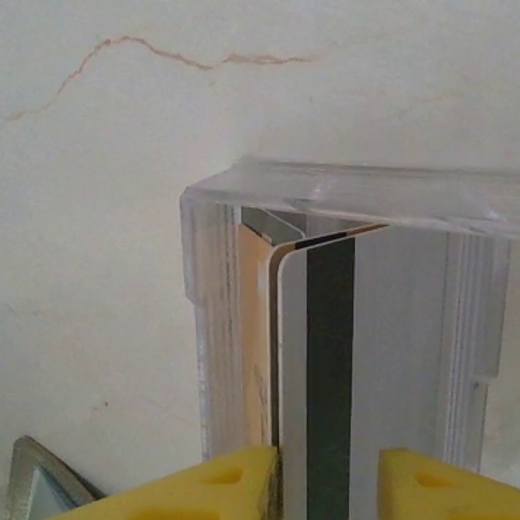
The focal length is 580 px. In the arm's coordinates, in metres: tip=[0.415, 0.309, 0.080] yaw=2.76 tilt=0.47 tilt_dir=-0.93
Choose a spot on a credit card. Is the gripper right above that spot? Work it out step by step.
Credit card: at (329, 341)
Spot straight below the gripper: (350, 447)
Gap right in the picture: about -0.004 m
Gap up in the picture: about 0.020 m
Picture right, in the arm's axes = (cos(yaw), sin(yaw)) = (cos(2.76), sin(2.76)) = (-0.928, 0.372)
Picture up, in the arm's axes = (-sin(yaw), cos(yaw)) = (-0.372, -0.928)
Move = gap right * picture right + gap up * picture up = -0.004 * (-0.928, 0.372) + 0.020 * (-0.372, -0.928) = (-0.004, -0.020) m
Target = tip + move = (0.415, 0.309) + (-0.004, -0.020) = (0.411, 0.289) m
Distance to move = sqrt((-0.004)^2 + (-0.020)^2) = 0.02040 m
Lined up (within 0.02 m)? 0.02040 >= 0.02, so no
